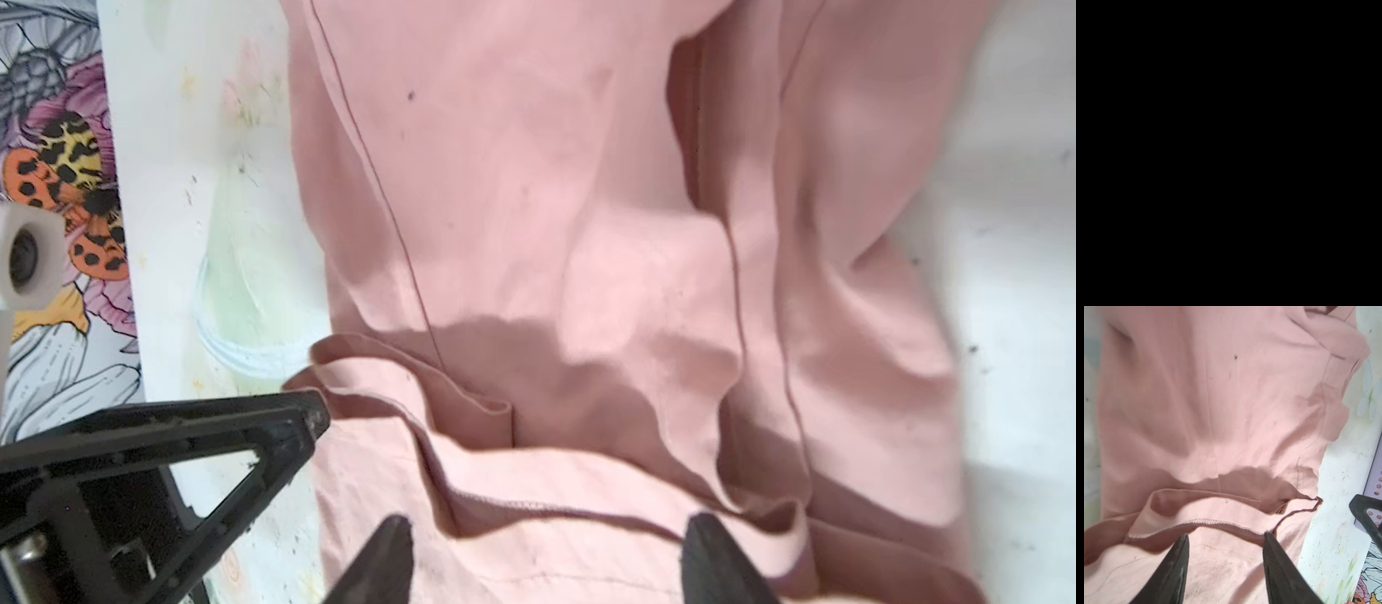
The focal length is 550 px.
In this image, the depth of the shirt near (x=541, y=152) is roughly 168 mm.
To line the gripper up with the shirt near (x=541, y=152) in its own frame, it must move 31 mm up.
